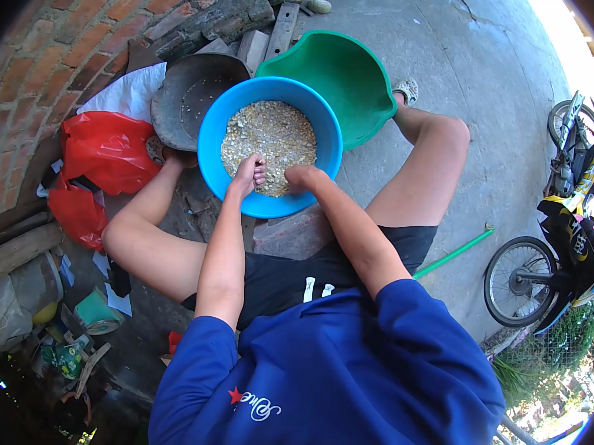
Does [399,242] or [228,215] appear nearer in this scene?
[399,242]

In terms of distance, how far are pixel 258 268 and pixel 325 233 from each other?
17.8 centimetres

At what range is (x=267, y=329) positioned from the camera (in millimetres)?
360

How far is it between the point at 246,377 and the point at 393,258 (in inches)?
11.12

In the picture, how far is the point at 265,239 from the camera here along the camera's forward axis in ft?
1.793

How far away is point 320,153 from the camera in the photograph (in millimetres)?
678

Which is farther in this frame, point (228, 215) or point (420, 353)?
point (228, 215)

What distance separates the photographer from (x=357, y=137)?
728 millimetres

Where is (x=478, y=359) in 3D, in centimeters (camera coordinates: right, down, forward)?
(19.0, 14.1, 14.6)

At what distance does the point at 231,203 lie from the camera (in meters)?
0.490

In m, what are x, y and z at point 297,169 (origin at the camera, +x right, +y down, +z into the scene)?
(0.002, -0.133, 0.563)

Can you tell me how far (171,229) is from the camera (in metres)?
1.004

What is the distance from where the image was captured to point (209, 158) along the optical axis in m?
0.595

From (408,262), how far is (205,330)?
375mm

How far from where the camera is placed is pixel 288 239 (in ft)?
1.771

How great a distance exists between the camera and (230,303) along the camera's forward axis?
338 millimetres

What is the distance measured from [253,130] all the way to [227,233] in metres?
0.371

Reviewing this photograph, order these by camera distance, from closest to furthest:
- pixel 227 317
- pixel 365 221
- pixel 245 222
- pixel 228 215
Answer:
pixel 227 317, pixel 365 221, pixel 228 215, pixel 245 222

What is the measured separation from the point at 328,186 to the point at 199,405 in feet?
1.461

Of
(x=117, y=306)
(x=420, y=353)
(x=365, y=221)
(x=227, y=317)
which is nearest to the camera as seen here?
(x=420, y=353)

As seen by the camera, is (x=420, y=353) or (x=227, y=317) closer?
(x=420, y=353)

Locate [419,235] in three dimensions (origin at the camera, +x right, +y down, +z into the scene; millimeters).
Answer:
(234, 25, 389)

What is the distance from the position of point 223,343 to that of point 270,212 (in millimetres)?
408
